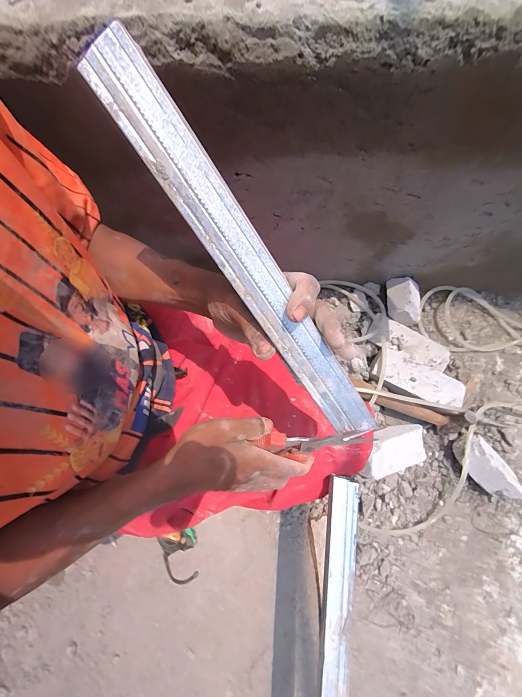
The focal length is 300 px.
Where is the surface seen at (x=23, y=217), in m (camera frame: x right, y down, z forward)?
(-0.182, -0.100, 0.227)

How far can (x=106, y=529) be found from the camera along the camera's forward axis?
266mm

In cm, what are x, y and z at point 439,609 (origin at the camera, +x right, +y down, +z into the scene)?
(36.8, 53.6, 60.9)

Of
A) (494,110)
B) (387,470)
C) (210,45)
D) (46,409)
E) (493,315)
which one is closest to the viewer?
(46,409)

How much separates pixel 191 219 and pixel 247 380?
30.8 centimetres

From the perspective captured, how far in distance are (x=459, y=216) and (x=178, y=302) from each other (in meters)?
0.552

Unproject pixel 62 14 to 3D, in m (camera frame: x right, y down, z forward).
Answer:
(-0.209, -0.353, 0.312)

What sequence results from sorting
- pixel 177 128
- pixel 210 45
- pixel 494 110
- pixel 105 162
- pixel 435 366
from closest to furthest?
pixel 177 128 < pixel 210 45 < pixel 494 110 < pixel 105 162 < pixel 435 366

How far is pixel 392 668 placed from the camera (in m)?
0.580

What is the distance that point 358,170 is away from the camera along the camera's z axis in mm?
463

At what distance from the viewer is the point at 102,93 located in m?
0.185

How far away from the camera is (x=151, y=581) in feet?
2.059

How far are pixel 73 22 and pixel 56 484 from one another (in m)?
0.462

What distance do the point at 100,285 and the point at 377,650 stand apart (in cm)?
82.5

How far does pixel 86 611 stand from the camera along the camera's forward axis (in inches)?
23.79

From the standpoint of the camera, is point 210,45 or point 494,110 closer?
point 210,45

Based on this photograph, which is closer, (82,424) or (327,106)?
(82,424)

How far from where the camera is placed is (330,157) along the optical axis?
442 millimetres

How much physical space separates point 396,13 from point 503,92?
6.51 inches

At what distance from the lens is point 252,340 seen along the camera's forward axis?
25.3 cm

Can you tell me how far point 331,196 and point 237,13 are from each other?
26.4 centimetres

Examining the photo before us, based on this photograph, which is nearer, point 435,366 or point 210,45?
point 210,45

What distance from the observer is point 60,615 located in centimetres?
60.0
